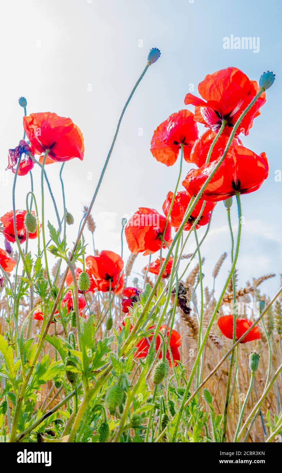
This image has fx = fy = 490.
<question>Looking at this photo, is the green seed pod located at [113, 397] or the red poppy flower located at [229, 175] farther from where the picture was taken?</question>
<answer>the red poppy flower</answer>
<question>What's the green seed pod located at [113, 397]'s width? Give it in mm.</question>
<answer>11 mm</answer>
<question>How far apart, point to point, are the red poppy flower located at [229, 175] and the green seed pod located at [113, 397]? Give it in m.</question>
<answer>0.223 m</answer>
